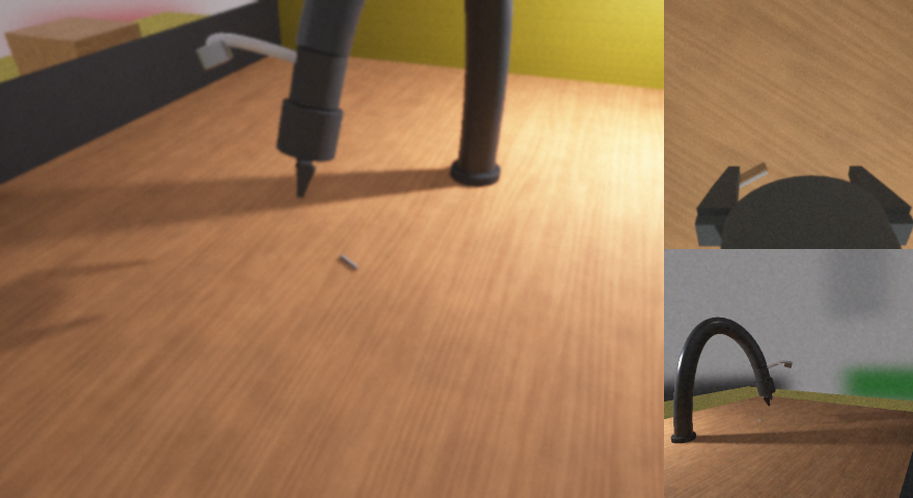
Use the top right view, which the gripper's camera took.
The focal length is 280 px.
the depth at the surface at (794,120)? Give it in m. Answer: 0.279
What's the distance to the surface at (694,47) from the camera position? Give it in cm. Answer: 26.5
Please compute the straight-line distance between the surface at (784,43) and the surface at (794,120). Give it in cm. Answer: 7.4
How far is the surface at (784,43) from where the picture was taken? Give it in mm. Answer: 258
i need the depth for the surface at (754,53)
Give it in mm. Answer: 263
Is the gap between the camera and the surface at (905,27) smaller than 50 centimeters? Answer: Yes.
